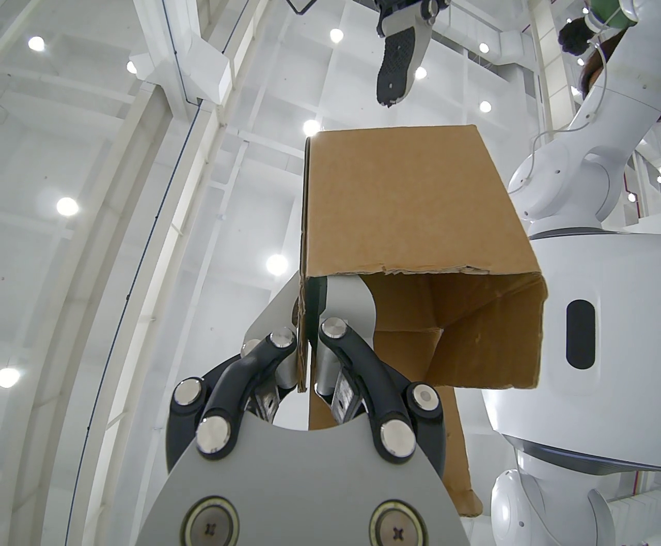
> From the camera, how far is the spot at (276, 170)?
3.66 metres
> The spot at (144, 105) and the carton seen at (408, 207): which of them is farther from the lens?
The spot at (144, 105)
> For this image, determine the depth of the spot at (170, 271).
3.17 metres
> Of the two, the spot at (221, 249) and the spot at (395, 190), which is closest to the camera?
The spot at (395, 190)
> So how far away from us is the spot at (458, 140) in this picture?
0.12 metres
